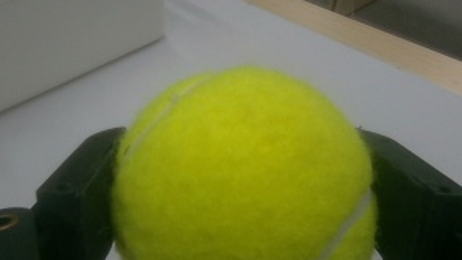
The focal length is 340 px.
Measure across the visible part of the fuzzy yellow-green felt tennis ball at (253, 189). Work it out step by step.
Actual size ~ 6.0 cm
Edges: (114, 189), (369, 189)
Apparent size = 369 - 114 = 255 px
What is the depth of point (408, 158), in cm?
8.1
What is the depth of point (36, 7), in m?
0.264
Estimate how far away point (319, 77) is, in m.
0.326
